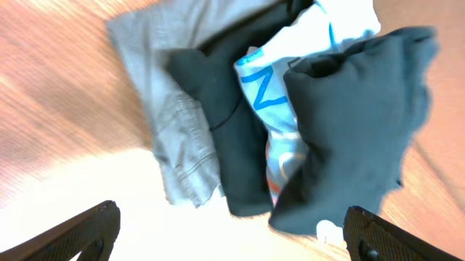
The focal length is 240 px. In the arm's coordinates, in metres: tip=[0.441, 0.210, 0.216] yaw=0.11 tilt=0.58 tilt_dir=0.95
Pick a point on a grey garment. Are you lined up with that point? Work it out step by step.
Grey garment: at (176, 24)
Spot straight below the gripper: (170, 158)
Error right in the picture ≈ 0.007 m
Error up in the picture ≈ 0.138 m
Picture right, in the arm's axes = (cos(yaw), sin(yaw)) = (cos(0.11), sin(0.11)) = (0.994, 0.110)
Picture up, in the arm's axes = (-sin(yaw), cos(yaw)) = (-0.110, 0.994)
Move = error right * picture right + error up * picture up = 0.007 * (0.994, 0.110) + 0.138 * (-0.110, 0.994) = (-0.008, 0.138) m
Target = tip + move = (0.441, 0.210) + (-0.008, 0.138) = (0.433, 0.348) m
Distance to move = sqrt((-0.008)^2 + 0.138^2) = 0.138 m
Lined up (within 0.02 m)? 0.138 >= 0.02, so no
